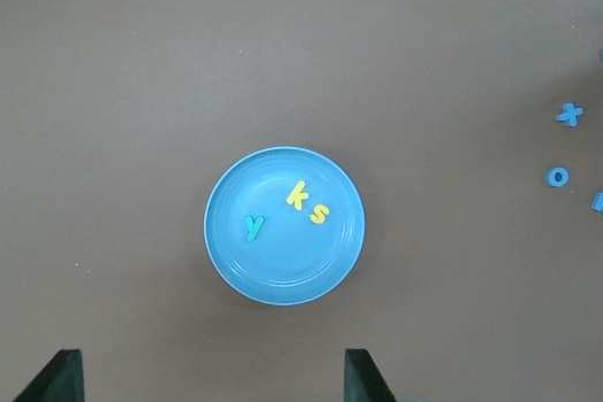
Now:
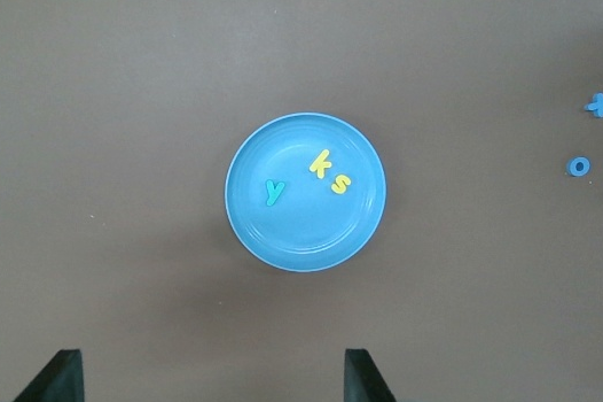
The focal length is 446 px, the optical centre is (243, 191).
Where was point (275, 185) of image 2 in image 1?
[254, 220]
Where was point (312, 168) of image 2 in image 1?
[289, 200]
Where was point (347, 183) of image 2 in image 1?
[326, 212]
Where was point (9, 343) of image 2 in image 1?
[2, 398]
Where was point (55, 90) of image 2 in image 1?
[32, 143]
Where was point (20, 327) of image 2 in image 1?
[12, 381]
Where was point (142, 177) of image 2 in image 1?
[123, 222]
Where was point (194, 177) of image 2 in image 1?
[173, 218]
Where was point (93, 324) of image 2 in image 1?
[84, 372]
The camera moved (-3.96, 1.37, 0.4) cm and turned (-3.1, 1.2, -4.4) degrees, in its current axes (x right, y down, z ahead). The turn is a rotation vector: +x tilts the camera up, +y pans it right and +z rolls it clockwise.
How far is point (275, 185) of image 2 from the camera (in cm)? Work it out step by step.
Same point in image 1: (254, 220)
Lens distortion: small
Without the rotation = (254, 220) rotated by (3.1, -1.2, 4.4) degrees = (243, 196)
Disparity in x = 243 - 275 = -32 px
Pixels from centre = 243 - 243 = 0 px
Depth = (focal length · move right - pixels from centre · move ahead) / disparity = (446 · (-3.96) - 0 · 0.4) / (-32) = (-1766.16 - 0) / (-32) = -1766.16 / (-32) = 55.2 cm
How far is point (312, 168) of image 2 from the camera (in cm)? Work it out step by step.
Same point in image 1: (289, 200)
Lens distortion: small
Without the rotation = (289, 200) rotated by (3.1, -1.2, 4.4) degrees = (280, 179)
Disparity in x = 280 - 312 = -32 px
Pixels from centre = 280 - 243 = 37 px
Depth = (focal length · move right - pixels from centre · move ahead) / disparity = (446 · (-3.96) - 37 · 0.4) / (-32) = (-1766.16 - 14.8) / (-32) = -1780.96 / (-32) = 55.7 cm
